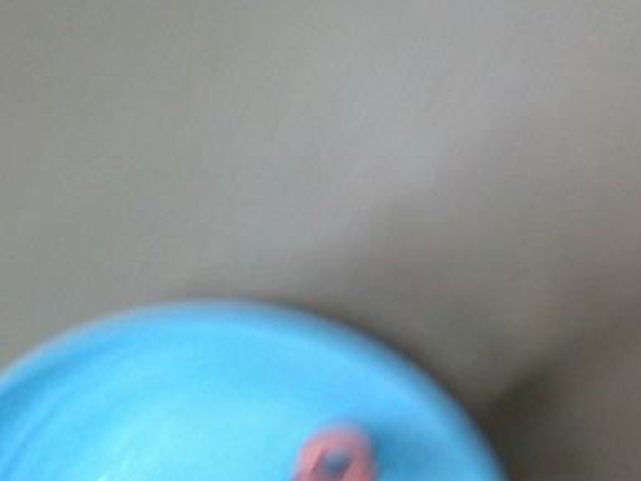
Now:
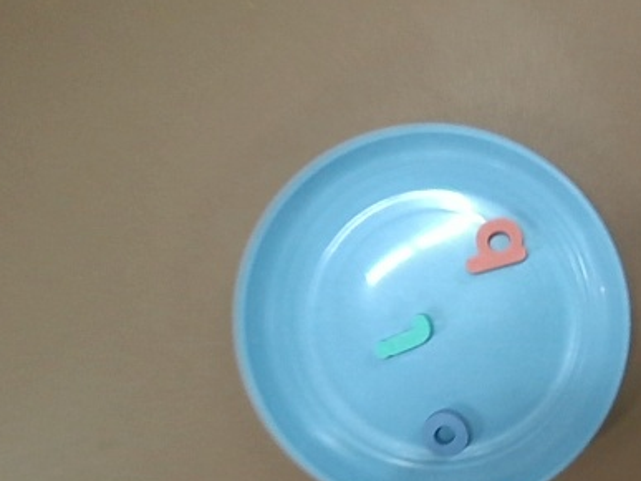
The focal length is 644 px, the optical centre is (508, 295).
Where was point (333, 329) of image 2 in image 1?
out of view
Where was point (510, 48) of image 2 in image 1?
[349, 174]
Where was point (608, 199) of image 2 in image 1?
[496, 397]
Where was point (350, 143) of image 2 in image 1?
[79, 334]
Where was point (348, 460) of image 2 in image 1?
out of view
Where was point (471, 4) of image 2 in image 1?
[285, 103]
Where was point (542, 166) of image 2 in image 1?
[390, 372]
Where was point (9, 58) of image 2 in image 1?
out of view
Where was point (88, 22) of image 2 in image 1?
out of view
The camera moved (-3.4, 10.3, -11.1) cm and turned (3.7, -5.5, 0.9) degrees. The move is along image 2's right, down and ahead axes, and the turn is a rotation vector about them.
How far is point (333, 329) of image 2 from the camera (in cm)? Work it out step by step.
In image 1: out of view, so can't triangulate
Depth by eye ≈ 33.9 cm
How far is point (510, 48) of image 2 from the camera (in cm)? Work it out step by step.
In image 1: (349, 174)
Lens distortion: small
Corrected for the turn = (349, 174) rotated by (-3.7, 5.5, -0.9) degrees = (413, 220)
Parallax in y = 220 − 48 = 172 px
Pixels from centre = 220 − 295 = -75 px
Depth = (focal length × move down − pixels from centre × move ahead) / parallax = (644 × 10.3 − (-75) × (-11.1)) / 172 = (6633.2 − 832.5) / 172 = 5800.7 / 172 = 33.7 cm
